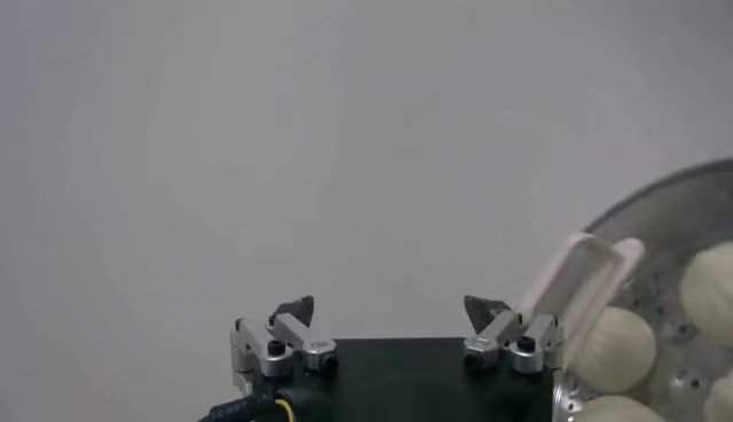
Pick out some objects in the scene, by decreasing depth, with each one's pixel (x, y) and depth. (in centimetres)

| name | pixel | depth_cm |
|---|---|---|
| metal steamer tray | [690, 211] | 32.6 |
| white steamed bun | [620, 350] | 31.8 |

